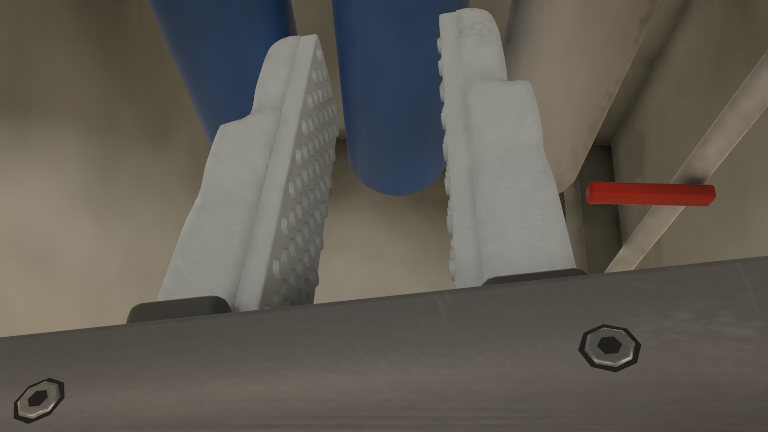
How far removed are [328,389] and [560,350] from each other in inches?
0.77

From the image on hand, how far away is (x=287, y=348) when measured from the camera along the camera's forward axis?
0.066 meters

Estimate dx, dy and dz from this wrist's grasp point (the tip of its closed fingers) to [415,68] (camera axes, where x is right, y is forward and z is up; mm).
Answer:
(22, 375, 75)

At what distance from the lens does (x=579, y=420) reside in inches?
2.17

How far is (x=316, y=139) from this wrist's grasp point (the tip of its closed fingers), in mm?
29

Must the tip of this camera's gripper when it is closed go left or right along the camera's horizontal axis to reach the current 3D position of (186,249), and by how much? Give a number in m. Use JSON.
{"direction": "left", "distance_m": 0.027}

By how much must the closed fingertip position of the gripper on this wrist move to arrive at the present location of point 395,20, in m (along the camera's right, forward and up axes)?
(0.007, 0.327, 0.096)

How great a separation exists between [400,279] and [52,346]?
2.951 ft

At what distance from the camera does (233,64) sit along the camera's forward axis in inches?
20.77

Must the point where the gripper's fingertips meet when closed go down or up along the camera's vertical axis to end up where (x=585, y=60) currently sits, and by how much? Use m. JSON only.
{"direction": "up", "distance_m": 0.077}

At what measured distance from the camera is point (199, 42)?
0.505m

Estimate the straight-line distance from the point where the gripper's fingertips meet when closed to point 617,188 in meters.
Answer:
0.413

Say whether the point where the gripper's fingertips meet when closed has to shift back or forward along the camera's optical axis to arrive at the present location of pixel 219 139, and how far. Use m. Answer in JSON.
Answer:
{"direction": "back", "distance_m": 0.030}

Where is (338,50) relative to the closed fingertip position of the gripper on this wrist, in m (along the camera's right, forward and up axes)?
(-0.035, 0.407, 0.095)

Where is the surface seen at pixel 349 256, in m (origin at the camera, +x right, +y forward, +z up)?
(-0.046, 0.981, -0.054)

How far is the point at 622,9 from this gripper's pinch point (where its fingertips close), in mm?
360

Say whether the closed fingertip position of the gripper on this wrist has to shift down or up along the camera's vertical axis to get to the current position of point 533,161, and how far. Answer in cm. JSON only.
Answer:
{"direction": "down", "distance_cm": 2.3}

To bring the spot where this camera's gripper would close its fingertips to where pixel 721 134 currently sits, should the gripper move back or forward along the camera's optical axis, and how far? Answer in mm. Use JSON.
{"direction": "forward", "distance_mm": 332}

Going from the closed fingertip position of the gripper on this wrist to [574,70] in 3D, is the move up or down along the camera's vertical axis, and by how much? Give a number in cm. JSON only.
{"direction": "up", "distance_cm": 7.2}

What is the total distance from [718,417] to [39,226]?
0.564 metres
